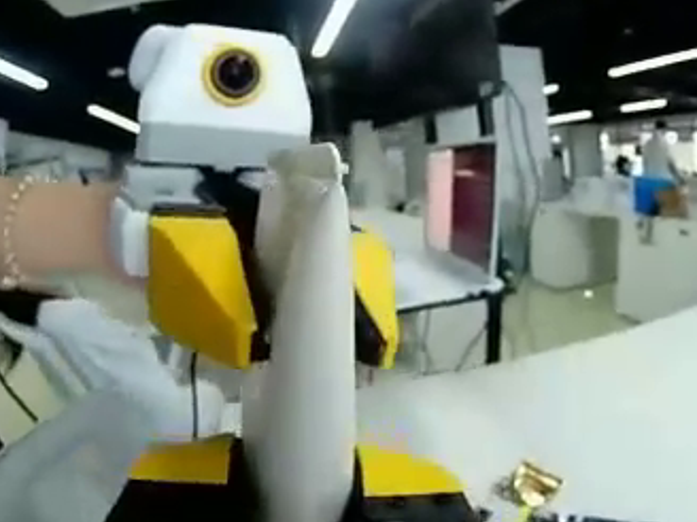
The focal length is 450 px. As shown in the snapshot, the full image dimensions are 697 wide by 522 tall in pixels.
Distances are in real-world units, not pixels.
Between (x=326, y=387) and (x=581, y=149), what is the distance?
19.387ft

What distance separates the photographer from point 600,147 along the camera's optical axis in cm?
487.1

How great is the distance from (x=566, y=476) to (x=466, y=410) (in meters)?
0.199

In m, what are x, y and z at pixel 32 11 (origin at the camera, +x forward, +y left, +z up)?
(2.569, 2.534, 2.033)

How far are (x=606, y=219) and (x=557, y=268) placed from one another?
0.595 m

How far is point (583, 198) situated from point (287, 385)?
3665 millimetres

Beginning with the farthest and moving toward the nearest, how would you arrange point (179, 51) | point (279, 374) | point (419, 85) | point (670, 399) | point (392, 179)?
point (392, 179) > point (419, 85) > point (670, 399) > point (179, 51) > point (279, 374)

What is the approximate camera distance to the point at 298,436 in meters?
0.088

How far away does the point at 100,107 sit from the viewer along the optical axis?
4.635m

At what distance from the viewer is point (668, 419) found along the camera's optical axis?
0.468m

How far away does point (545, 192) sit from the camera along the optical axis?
12.375ft

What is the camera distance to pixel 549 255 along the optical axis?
3.565m

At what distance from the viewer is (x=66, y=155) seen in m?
4.676

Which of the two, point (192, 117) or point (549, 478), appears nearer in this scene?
point (192, 117)

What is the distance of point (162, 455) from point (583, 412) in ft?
1.969

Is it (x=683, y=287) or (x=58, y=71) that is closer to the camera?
(x=683, y=287)

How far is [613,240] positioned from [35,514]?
3.890 meters

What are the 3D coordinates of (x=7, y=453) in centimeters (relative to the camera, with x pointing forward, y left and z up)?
(22.0, 22.6, -13.7)

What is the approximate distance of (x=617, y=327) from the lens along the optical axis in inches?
102.14

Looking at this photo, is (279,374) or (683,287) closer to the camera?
(279,374)

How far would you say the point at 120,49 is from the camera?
3.756 m

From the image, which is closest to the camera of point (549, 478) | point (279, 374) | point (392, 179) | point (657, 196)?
point (279, 374)

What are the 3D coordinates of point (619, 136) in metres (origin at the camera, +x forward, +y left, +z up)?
(4.863, -3.515, 1.517)
